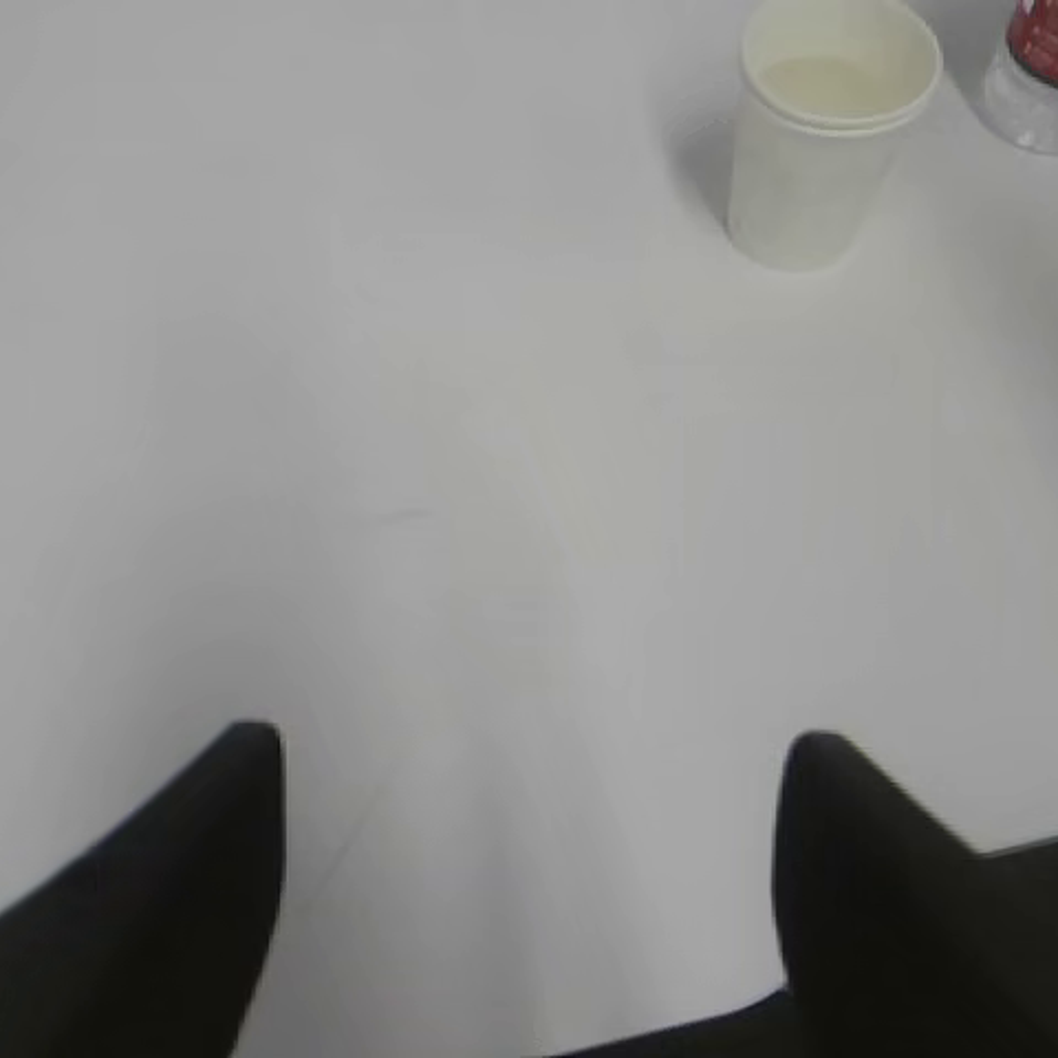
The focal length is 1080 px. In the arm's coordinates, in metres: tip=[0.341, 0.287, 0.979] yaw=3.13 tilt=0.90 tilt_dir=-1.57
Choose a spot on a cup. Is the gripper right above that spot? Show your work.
Cup: at (829, 135)
Going straight down, the gripper lands at: (539, 998)
Error right in the image ~ 0.098 m
Error up in the image ~ 0.257 m
Image right, in the arm's axes = (cos(yaw), sin(yaw)) = (cos(3.13), sin(3.13)) = (-1.000, 0.012)
Image up, in the arm's axes = (-sin(yaw), cos(yaw)) = (-0.012, -1.000)
Move = error right * image right + error up * image up = 0.098 * (-1.000, 0.012) + 0.257 * (-0.012, -1.000) = (-0.101, -0.256) m
Target = tip + move = (0.341, 0.287) + (-0.101, -0.256) = (0.240, 0.031) m
Length of the move = sqrt((-0.101)**2 + (-0.256)**2) = 0.275 m
Lined up (within 0.02 m)? 0.275 >= 0.02, so no
